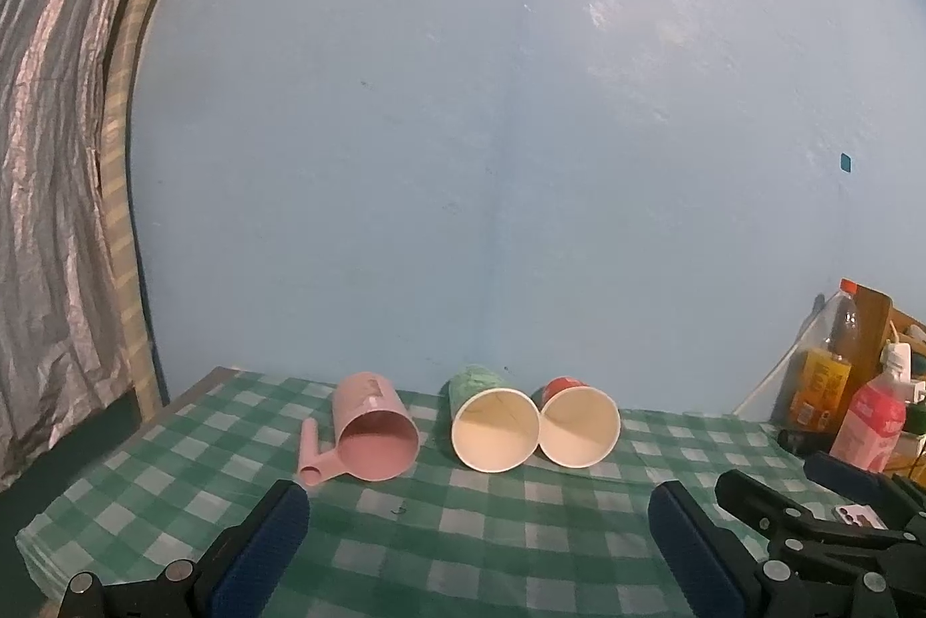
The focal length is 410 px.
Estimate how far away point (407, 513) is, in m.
0.317
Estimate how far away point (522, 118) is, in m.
0.416
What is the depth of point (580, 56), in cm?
38.2
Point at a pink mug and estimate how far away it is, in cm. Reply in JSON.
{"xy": [377, 438], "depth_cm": 38.5}
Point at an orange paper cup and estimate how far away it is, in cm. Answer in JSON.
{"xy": [580, 417], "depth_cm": 43.0}
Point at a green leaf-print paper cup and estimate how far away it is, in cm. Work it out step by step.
Pixel: (496, 420)
Edge pixels: (452, 420), (539, 416)
Size in pixels = sqrt((539 - 452)**2 + (420 - 416)**2) = 87 px
True size ~ 8.5 cm
Depth = focal length * true size / size in pixels = 410 * 8.5 / 87 = 40.1 cm
